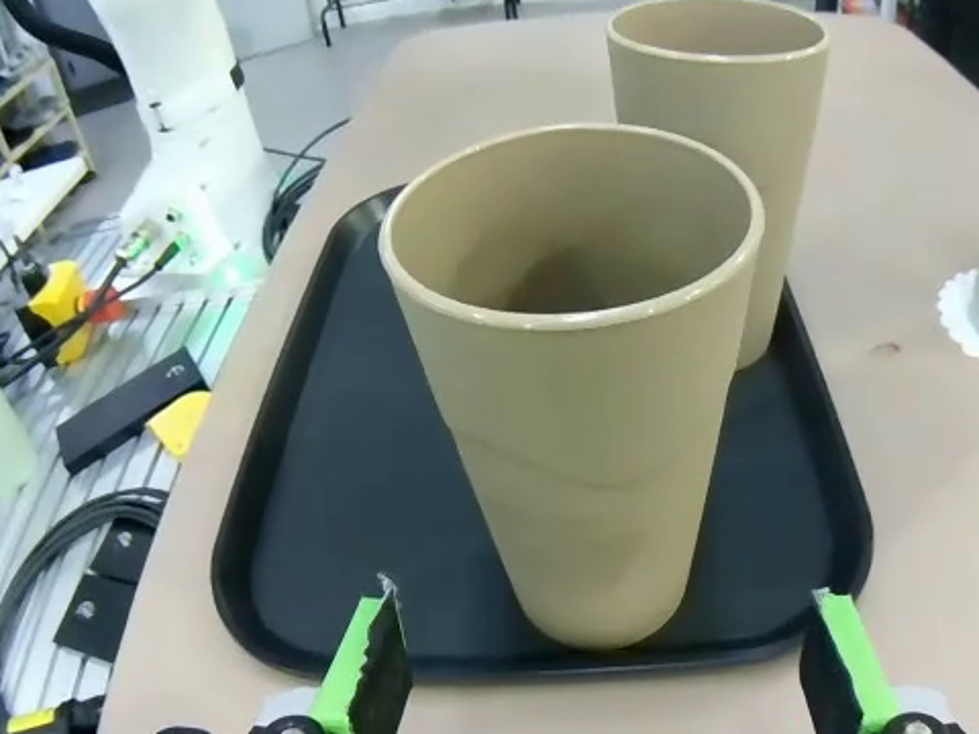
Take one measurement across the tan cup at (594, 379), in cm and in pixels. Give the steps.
Actual span ≈ 7.3 cm
Endpoints: (453, 433), (742, 323)
Span in pixels = √((742 − 453)² + (433 − 323)²) = 309 px
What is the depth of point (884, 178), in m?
0.478
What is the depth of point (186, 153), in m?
0.611
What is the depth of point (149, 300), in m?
0.661
